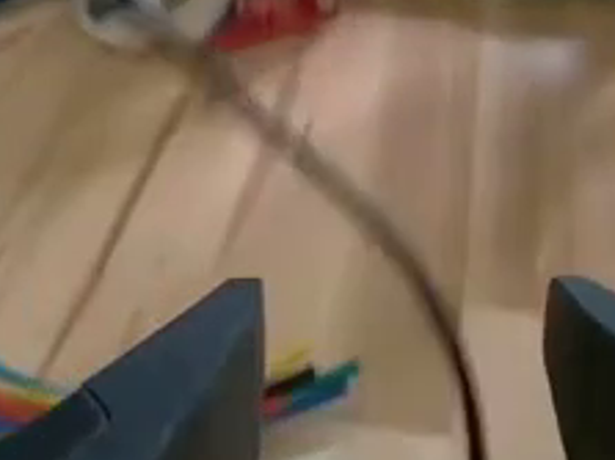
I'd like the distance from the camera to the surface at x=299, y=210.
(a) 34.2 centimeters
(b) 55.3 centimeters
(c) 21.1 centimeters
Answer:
a
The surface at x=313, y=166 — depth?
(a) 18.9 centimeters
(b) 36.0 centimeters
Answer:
b
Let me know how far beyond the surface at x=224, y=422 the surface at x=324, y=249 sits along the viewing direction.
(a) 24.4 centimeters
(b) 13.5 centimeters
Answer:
a
